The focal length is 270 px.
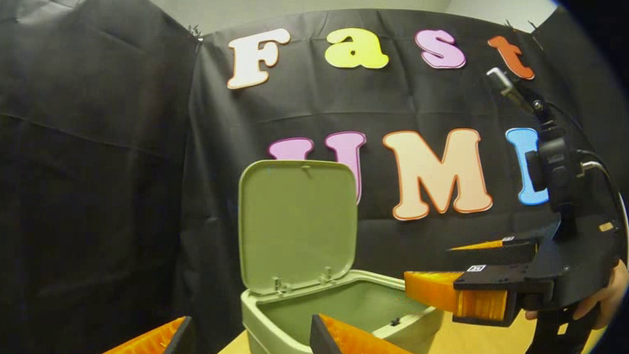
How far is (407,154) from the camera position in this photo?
2.500 ft

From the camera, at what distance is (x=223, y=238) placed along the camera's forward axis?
2.768ft

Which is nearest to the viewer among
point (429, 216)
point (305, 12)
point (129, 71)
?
point (129, 71)

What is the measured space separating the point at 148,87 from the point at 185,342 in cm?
80.2

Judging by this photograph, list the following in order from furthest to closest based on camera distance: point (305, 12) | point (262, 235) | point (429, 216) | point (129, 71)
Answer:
point (305, 12) → point (429, 216) → point (129, 71) → point (262, 235)

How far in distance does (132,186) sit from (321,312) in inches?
22.63

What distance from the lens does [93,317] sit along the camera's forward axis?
33.5 cm

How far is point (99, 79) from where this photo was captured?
1.406ft

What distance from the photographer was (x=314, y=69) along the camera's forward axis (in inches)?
33.52

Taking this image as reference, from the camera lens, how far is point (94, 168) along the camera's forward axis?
16.78 inches

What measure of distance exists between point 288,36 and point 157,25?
19.52 inches

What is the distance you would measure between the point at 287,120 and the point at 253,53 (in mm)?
369

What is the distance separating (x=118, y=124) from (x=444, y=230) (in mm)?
981

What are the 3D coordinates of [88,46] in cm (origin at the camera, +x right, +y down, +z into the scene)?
(-51.3, -40.2, 37.4)

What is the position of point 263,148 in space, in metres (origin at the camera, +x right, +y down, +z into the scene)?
(-0.167, -0.111, 0.853)

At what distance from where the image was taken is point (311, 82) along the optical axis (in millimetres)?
847

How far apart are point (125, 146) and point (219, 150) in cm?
37.7

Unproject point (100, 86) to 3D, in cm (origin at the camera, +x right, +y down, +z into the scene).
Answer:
(-49.6, -27.7, 43.4)

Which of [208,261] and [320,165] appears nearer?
[320,165]

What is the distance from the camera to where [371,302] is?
0.372 metres

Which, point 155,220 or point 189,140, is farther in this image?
point 189,140

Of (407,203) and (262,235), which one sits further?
(407,203)

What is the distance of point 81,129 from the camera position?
1.269 feet
